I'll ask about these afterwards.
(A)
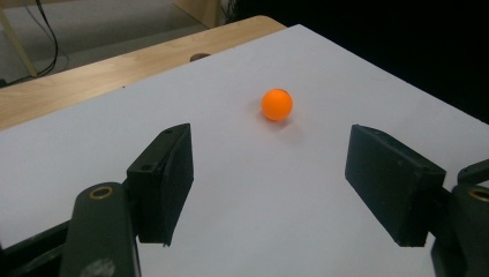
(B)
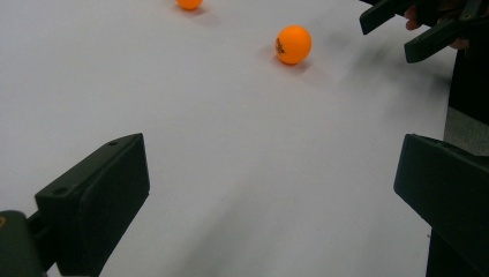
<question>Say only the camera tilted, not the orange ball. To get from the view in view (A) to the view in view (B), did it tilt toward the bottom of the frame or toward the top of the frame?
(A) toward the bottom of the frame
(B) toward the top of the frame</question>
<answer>A</answer>
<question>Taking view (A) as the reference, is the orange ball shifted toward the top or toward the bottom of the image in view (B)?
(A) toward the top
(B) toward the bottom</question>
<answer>A</answer>
